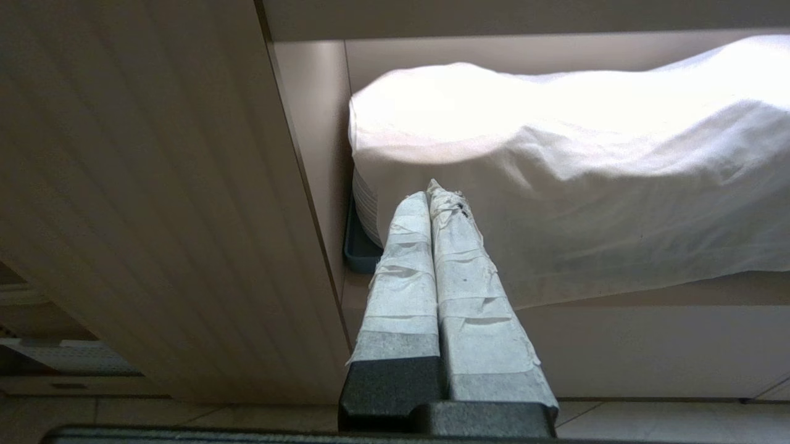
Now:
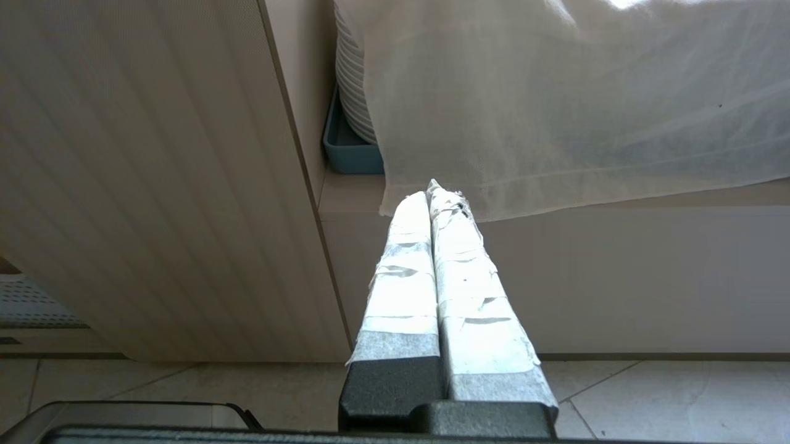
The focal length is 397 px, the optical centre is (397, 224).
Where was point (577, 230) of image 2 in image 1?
[539, 319]
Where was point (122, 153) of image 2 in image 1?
[203, 278]
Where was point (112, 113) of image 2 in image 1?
[201, 258]
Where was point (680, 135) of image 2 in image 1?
[615, 251]
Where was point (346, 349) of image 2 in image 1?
hidden
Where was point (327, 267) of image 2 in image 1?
[347, 343]
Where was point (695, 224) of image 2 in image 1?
[629, 315]
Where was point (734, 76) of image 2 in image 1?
[649, 218]
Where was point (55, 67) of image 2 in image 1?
[169, 236]
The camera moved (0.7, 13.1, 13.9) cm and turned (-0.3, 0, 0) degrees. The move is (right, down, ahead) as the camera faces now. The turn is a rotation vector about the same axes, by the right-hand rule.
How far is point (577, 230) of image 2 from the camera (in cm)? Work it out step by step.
In image 1: (539, 319)
Lens distortion: small
With the camera's turn undone = (539, 319) rotated by (0.3, 0, 0) degrees = (539, 317)
Shift in y = 317 − 230 = 87 px
Pixels from centre = 317 − 224 = 93 px
Depth = (focal length × move down − pixels from centre × move ahead) / shift = (397 × 13.1 − 93 × 13.9) / 87 = (5200.7 − 1292.7) / 87 = 3908 / 87 = 44.9 cm
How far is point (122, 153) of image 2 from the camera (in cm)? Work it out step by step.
In image 1: (203, 278)
Lens distortion: small
With the camera's turn undone = (203, 278) rotated by (0.3, 0, 0) degrees = (203, 276)
Shift in y = 276 − 153 = 123 px
Pixels from centre = 276 − 224 = 52 px
Depth = (focal length × move down − pixels from centre × move ahead) / shift = (397 × 13.1 − 52 × 13.9) / 123 = (5200.7 − 722.8) / 123 = 4477.9 / 123 = 36.4 cm
